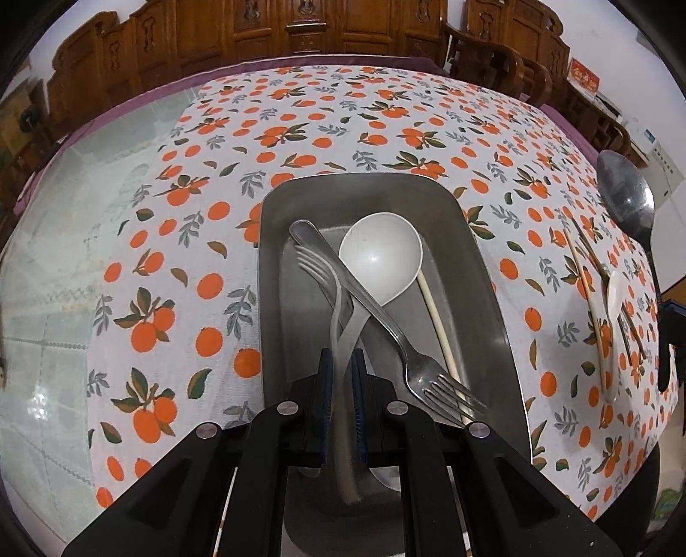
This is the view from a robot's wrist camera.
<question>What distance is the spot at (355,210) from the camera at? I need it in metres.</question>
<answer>~0.181 metres</answer>
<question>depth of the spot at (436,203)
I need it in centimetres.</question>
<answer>~16.4 centimetres</answer>
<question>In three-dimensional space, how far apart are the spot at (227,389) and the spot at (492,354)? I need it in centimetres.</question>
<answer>~16.0 centimetres</answer>
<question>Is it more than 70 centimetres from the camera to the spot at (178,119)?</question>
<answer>no</answer>
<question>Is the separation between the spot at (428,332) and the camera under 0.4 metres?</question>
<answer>yes</answer>
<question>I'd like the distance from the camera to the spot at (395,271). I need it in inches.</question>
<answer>~6.5 inches</answer>
